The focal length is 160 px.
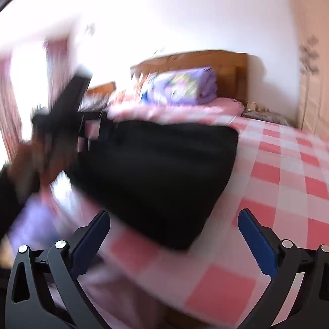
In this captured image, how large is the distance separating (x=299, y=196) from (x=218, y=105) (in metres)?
1.206

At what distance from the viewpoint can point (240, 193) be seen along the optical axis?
0.223m

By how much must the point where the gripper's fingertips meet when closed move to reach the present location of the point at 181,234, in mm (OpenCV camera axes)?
(8, 37, 31)

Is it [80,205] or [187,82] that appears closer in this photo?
[80,205]

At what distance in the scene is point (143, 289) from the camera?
127mm

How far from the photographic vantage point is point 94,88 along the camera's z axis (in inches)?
122.75

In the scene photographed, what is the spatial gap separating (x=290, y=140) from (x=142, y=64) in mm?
2364

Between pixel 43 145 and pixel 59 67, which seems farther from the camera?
pixel 59 67

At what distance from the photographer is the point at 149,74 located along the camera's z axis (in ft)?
6.630

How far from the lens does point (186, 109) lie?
3.846ft

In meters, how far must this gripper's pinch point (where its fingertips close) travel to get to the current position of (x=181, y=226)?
0.043

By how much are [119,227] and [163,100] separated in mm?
1361

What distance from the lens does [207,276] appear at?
127 mm

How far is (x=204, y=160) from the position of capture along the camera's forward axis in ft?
0.780

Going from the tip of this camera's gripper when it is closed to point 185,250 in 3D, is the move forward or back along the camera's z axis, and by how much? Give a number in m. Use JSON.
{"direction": "forward", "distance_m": 0.035}

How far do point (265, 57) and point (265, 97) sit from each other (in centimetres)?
47.2

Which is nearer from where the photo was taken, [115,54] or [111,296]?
[111,296]

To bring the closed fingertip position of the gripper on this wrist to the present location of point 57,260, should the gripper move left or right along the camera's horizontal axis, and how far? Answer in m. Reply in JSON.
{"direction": "left", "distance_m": 0.061}

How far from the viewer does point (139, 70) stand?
210.3 cm

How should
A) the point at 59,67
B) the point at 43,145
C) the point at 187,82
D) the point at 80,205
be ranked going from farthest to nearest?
the point at 59,67 > the point at 187,82 > the point at 80,205 > the point at 43,145

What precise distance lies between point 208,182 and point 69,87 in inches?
9.85

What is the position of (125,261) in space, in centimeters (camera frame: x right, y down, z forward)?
(-5.0, 11.7, 16.1)

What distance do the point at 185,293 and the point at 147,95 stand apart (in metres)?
1.598

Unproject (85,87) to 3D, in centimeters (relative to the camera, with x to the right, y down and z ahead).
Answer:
(-13.3, -12.8, 21.6)

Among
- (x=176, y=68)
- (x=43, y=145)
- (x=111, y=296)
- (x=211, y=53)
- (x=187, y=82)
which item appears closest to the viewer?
(x=111, y=296)

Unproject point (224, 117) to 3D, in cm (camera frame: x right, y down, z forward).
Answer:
(22.6, -18.1, 54.7)

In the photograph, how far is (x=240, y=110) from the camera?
130.0 cm
